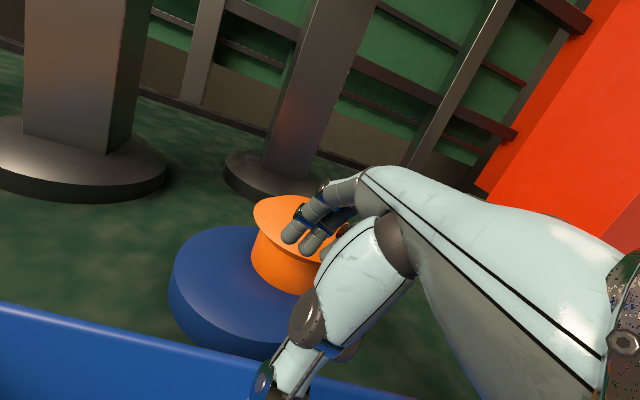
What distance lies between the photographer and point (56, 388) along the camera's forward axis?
0.178 m

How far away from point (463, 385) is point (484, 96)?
1.925m

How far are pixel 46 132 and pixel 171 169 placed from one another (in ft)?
0.653

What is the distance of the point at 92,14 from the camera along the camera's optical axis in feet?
1.203

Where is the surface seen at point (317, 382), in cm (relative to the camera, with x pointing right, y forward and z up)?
(-0.2, 18.8, -11.2)

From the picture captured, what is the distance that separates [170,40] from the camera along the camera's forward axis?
147.0 cm

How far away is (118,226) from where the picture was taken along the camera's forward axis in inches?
15.69

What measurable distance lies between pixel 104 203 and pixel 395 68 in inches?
65.19

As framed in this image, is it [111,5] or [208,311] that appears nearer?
[208,311]

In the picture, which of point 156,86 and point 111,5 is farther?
point 156,86

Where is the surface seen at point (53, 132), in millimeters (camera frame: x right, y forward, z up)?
(-364, 416, 92)

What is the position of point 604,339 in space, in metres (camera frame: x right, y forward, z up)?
(0.044, 0.047, -0.022)

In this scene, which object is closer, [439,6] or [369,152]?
[439,6]

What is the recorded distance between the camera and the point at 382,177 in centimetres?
13.1

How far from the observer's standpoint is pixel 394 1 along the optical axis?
156.3 centimetres

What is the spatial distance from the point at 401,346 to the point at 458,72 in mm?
1652

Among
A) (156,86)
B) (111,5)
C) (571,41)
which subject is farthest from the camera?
(156,86)

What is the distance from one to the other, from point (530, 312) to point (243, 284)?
30.9 centimetres

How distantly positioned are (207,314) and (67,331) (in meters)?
0.136

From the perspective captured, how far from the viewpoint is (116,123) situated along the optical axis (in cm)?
44.6

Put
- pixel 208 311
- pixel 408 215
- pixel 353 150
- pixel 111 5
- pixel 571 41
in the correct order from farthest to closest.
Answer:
pixel 353 150, pixel 571 41, pixel 111 5, pixel 208 311, pixel 408 215

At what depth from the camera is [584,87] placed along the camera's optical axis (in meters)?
0.784

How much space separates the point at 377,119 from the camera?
1.831 m
